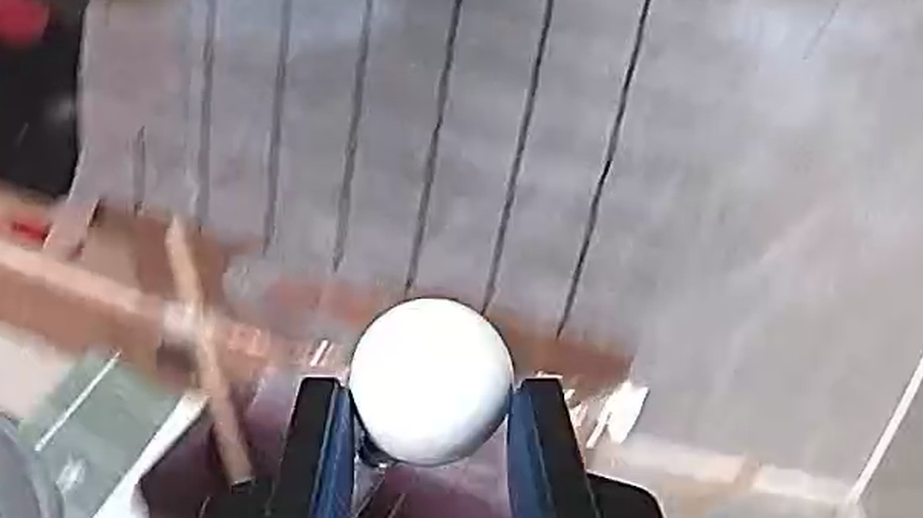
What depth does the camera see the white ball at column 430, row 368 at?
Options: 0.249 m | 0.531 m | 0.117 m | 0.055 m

0.117 m

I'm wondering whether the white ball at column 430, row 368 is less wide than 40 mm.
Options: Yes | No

Yes

